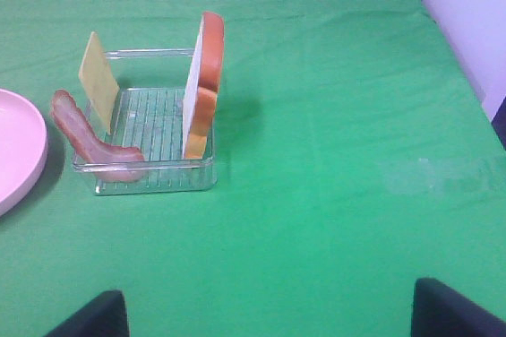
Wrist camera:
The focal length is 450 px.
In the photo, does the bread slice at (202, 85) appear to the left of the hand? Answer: yes
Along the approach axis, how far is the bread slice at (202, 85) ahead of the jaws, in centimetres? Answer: 31.1 cm
